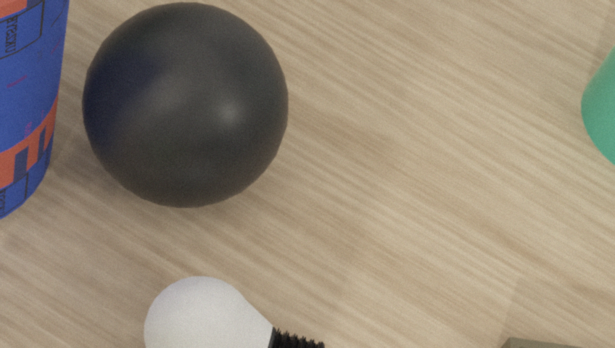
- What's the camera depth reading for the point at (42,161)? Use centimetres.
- 38.5 centimeters
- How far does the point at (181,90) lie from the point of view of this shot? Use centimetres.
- 36.0 centimeters
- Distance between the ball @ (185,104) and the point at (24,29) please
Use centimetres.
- 6.1 centimeters
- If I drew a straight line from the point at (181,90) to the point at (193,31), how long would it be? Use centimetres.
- 2.0 centimeters
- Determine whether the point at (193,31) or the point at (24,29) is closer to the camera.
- The point at (24,29)
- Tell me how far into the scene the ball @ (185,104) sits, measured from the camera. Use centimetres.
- 36.0 centimeters
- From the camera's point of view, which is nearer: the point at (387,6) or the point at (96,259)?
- The point at (96,259)
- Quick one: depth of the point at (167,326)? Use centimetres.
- 35.3 centimeters
